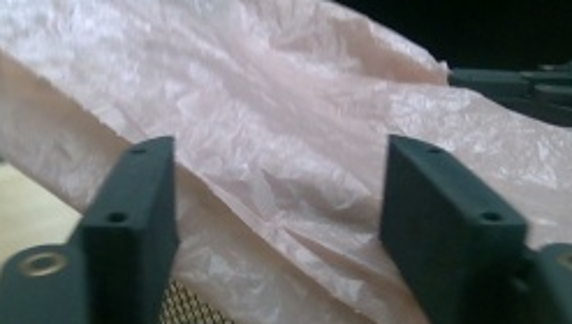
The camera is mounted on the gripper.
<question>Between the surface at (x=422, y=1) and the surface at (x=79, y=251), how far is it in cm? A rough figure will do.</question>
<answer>128 centimetres</answer>
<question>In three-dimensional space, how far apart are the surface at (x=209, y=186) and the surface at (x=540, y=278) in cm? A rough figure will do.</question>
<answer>7 centimetres</answer>
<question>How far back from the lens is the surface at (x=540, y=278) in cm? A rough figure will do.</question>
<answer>7 centimetres</answer>
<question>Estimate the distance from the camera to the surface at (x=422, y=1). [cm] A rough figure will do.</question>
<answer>124 centimetres</answer>
